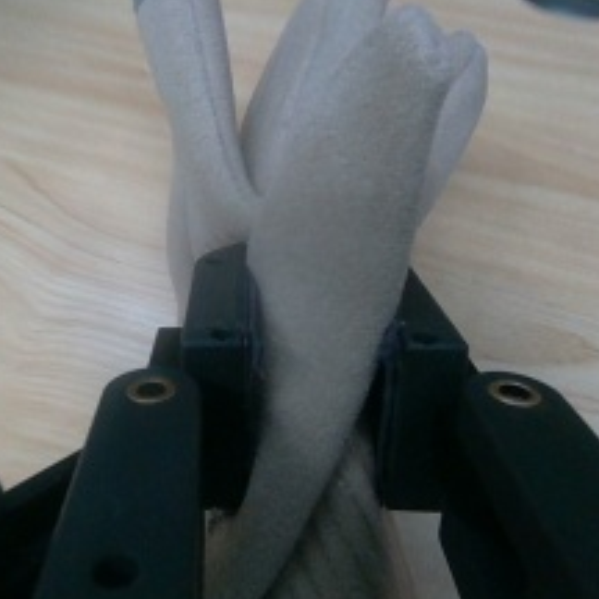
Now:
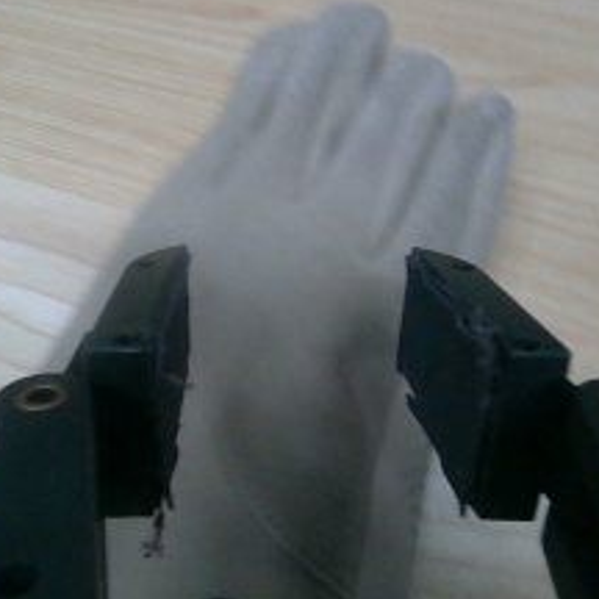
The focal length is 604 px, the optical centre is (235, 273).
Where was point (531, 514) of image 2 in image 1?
on the gripper
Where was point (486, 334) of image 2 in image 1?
on the gripper
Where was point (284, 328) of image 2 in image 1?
moved
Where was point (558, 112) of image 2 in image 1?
out of view
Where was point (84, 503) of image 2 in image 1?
on the gripper
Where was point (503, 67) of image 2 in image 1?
out of view
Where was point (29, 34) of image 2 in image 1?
out of view
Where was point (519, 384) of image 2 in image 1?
on the gripper
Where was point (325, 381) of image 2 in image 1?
moved
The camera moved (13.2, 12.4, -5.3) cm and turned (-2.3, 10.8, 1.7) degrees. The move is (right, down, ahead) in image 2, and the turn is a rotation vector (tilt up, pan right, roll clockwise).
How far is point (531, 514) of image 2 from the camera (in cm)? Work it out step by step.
Match in image 1: it moves with the camera, so can't triangulate
Estimated depth ≈ 7.8 cm
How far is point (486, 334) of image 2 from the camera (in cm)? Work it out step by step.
Match in image 1: it moves with the camera, so can't triangulate
Estimated depth ≈ 7.7 cm
